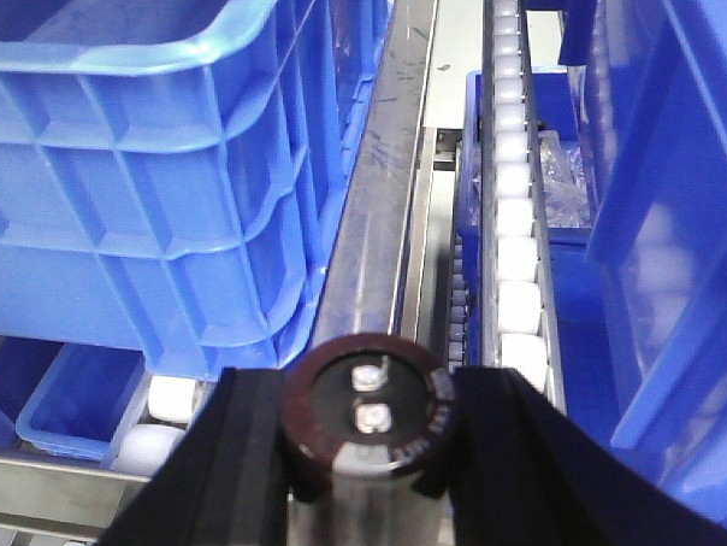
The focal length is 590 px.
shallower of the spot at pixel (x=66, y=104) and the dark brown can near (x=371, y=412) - the dark brown can near (x=371, y=412)
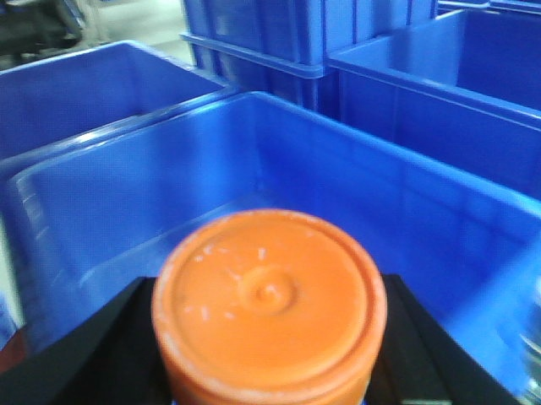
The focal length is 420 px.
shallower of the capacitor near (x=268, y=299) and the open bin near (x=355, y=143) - the capacitor
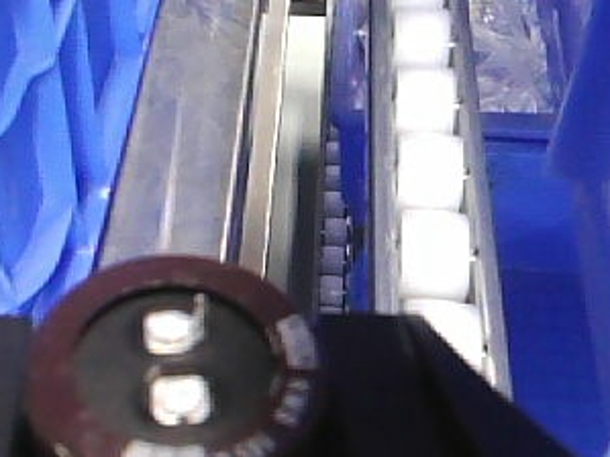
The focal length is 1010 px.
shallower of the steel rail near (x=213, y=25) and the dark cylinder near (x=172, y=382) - the dark cylinder
